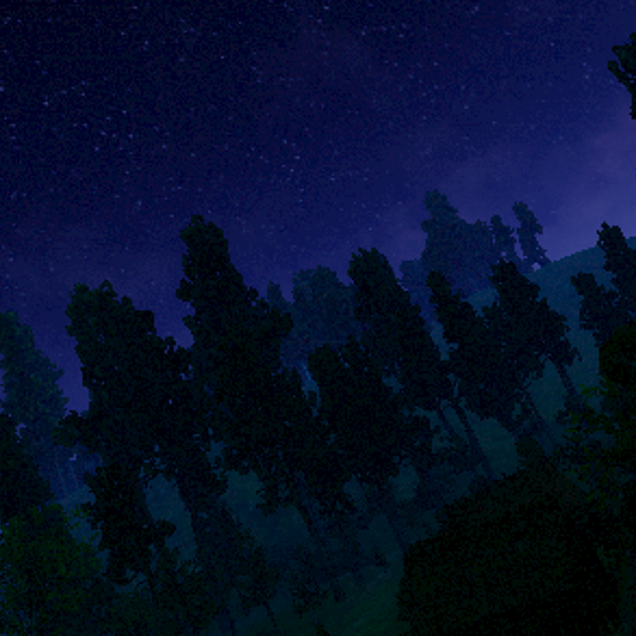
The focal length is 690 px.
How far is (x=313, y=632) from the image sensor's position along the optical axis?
271 ft

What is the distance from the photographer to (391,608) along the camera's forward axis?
77.4m

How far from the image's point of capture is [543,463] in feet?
250

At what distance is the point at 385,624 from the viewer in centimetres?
7261
